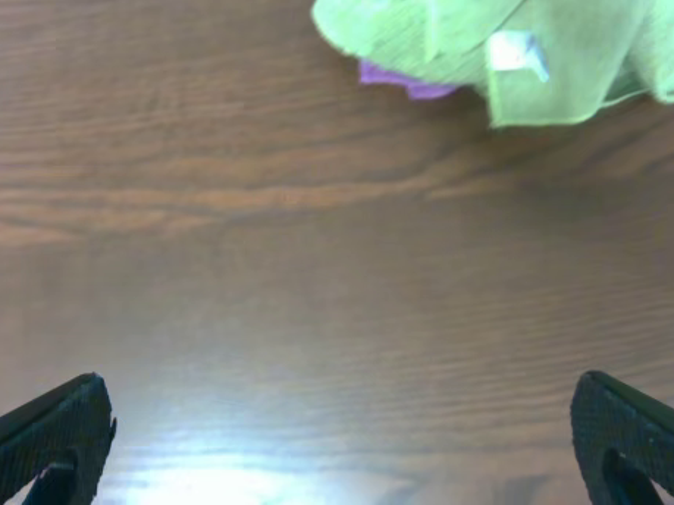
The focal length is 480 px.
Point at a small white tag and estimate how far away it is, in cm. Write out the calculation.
Position in the image: (516, 55)
Opposite edges: (488, 45), (543, 58)
Size in pixels = sqrt((543 - 488)^2 + (58 - 45)^2) = 57 px
Physical size: about 3.4 cm
Distance = focal length * physical size / size in pixels = 480 * 3.4 / 57 = 28.6 cm
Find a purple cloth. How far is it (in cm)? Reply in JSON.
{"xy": [375, 77], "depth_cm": 32.6}
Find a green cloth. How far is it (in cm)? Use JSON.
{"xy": [623, 30], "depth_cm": 27.0}
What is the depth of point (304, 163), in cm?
33.6
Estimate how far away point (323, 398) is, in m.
0.31
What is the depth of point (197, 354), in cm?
31.9
